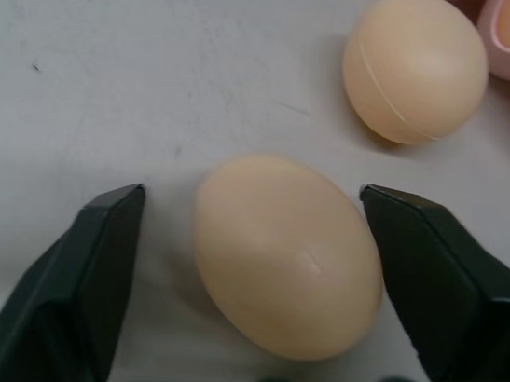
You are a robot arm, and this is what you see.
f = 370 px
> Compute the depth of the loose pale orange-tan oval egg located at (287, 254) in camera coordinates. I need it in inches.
2.9
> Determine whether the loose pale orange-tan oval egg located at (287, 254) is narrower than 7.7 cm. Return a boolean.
True
